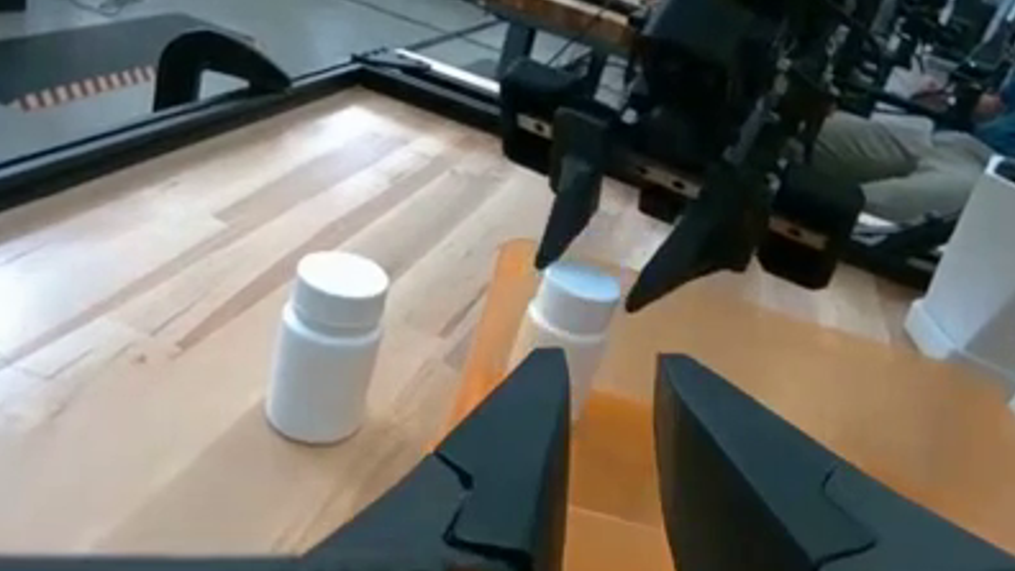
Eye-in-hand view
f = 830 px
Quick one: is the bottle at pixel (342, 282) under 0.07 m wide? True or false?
True
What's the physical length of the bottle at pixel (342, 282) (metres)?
About 0.077 m, I think.
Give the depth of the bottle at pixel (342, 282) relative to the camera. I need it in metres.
About 0.316 m.
